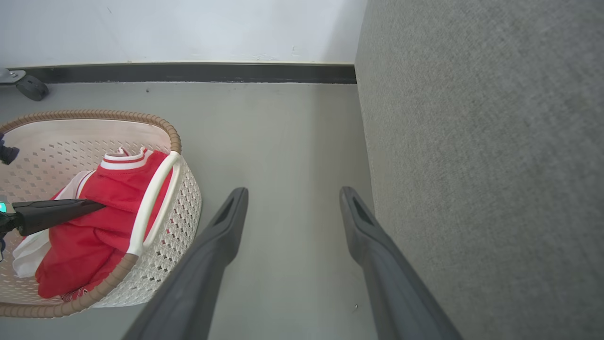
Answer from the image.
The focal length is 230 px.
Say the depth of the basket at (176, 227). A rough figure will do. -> about 0.28 m
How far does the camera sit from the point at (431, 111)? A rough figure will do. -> about 0.16 m
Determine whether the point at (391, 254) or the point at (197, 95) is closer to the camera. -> the point at (391, 254)
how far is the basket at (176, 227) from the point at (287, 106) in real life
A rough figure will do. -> about 0.34 m
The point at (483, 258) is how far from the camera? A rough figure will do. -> about 0.10 m
